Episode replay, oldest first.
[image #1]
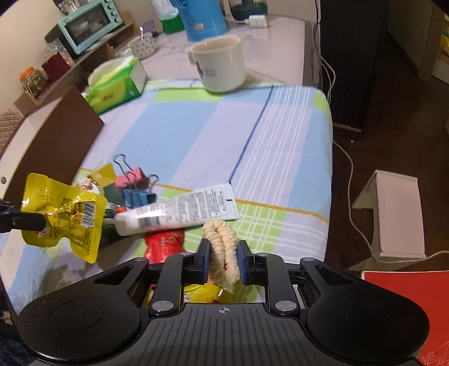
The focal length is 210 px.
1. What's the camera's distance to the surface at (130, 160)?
30.1 centimeters
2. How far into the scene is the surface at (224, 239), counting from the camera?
13.1 centimeters
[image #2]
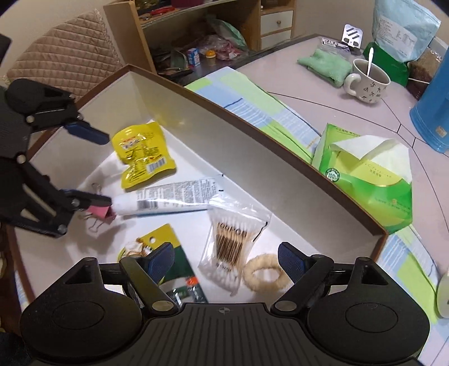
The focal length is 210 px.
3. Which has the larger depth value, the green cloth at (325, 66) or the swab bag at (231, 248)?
the green cloth
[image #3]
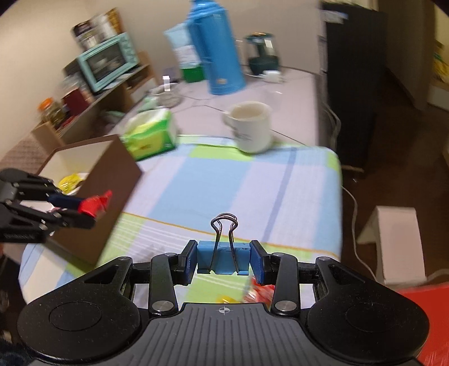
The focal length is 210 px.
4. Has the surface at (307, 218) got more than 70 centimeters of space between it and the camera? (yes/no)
no
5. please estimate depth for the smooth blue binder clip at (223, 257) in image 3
12.5 centimeters
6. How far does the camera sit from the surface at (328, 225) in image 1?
20.8 centimeters
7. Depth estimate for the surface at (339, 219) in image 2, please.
14.4 centimeters
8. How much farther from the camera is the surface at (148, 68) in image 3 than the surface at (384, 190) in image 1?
73.4 centimeters
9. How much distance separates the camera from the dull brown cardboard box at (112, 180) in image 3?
37.5 centimeters
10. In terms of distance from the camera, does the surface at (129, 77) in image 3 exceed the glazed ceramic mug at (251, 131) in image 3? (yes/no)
yes
